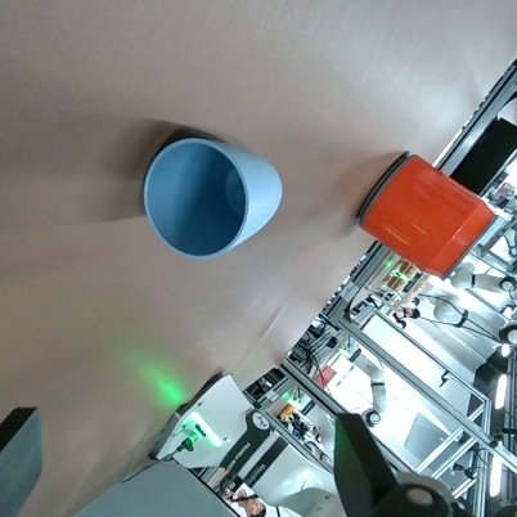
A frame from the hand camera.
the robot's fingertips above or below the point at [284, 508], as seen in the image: Above.
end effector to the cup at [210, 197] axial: 24cm.
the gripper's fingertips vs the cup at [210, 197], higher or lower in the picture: Lower.
